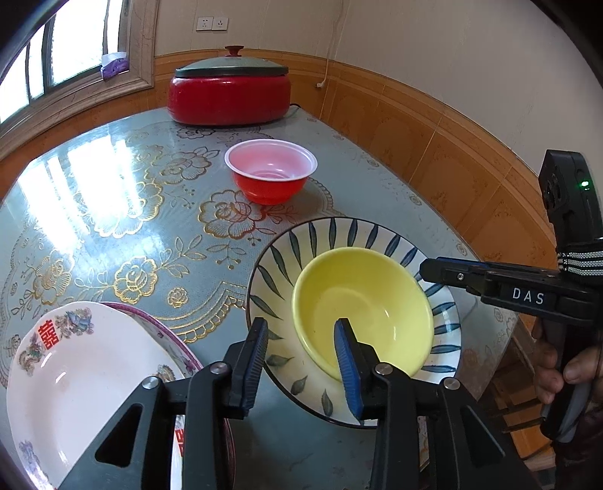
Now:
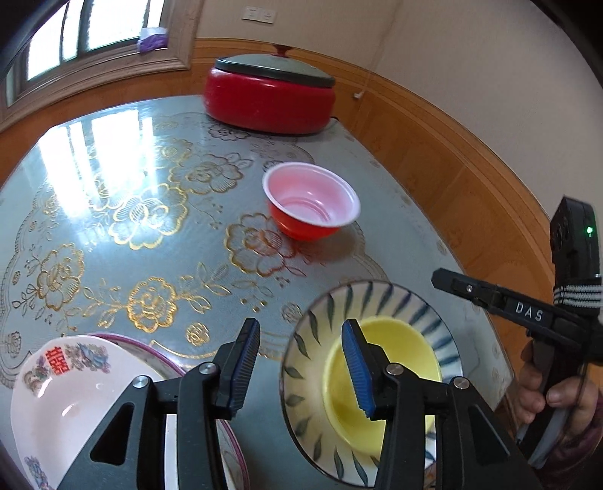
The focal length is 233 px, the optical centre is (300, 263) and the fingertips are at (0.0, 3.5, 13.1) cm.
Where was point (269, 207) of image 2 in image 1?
[235, 182]
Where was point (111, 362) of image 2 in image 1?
[94, 321]
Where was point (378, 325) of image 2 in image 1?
[345, 254]
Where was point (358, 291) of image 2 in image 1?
[321, 226]
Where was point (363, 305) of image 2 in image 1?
[331, 243]
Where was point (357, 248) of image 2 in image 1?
[325, 205]
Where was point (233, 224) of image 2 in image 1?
[205, 201]
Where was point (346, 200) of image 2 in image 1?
[304, 162]
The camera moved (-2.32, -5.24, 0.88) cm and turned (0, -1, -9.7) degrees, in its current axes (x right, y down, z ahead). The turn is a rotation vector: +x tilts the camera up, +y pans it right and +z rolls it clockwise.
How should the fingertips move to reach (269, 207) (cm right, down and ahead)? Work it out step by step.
Same point in image 1: (235, 182)
Lens distortion: too large to triangulate
Estimated depth ≈ 25.5 cm
Right of the camera ≈ -3.4 cm
Down from the camera ≈ -6.4 cm
From the fingertips = (right, down, depth) - fingertips = (-3.4, -6.4, 25.5) - (0.0, 3.5, 13.1) = (-3.4, -9.9, 12.4) cm
Between the fingers? no
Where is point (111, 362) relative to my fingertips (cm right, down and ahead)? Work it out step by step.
Same point in image 1: (94, 321)
Lens distortion: too large to triangulate
Estimated depth ≈ 11.3 cm
Right of the camera ≈ -13.4 cm
Down from the camera ≈ 7.0 cm
From the fingertips = (right, down, depth) - fingertips = (-13.4, 7.0, 11.3) - (0.0, 3.5, 13.1) = (-13.4, 3.5, -1.8) cm
Between the fingers? no
